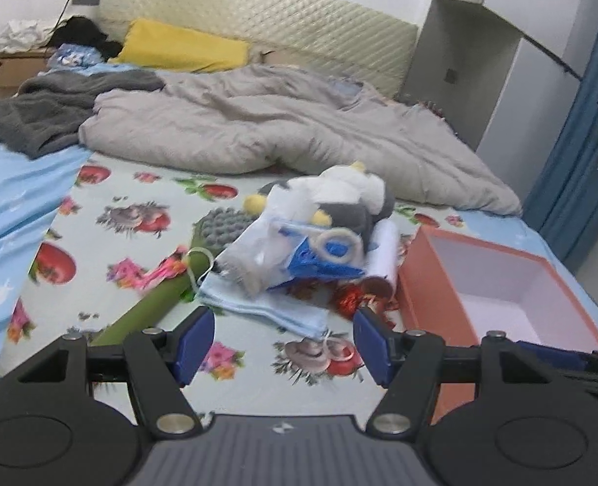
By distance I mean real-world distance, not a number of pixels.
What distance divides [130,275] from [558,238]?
8.533 ft

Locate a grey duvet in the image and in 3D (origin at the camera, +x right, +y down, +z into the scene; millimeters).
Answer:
(286, 128), at (-28, -252, 784)

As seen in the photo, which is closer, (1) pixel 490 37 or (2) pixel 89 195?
(2) pixel 89 195

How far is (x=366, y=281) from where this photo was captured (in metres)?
0.549

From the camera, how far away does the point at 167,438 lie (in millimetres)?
57

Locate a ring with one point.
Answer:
[320, 254]

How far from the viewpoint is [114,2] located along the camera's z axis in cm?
145.7

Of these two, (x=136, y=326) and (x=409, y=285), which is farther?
(x=409, y=285)

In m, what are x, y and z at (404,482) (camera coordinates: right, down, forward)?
(0.017, 0.037, 0.046)

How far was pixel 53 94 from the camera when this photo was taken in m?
0.777

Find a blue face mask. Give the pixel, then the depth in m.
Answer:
[261,302], 0.482 m

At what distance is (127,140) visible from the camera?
2.294 feet

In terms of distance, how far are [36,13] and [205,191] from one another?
6.206ft

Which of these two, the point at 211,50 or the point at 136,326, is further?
the point at 211,50

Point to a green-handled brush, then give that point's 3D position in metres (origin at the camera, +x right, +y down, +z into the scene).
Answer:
[168, 294], at (-0.162, 0.065, 0.435)

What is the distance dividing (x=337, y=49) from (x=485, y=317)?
1767 millimetres

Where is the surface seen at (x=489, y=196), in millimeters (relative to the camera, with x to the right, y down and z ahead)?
(588, -138, 1018)

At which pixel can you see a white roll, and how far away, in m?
[384,248], 0.610 m

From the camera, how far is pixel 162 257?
514 mm

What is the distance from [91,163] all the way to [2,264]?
1.058 ft

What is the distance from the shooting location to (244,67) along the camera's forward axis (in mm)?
1170

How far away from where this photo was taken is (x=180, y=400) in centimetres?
6.7
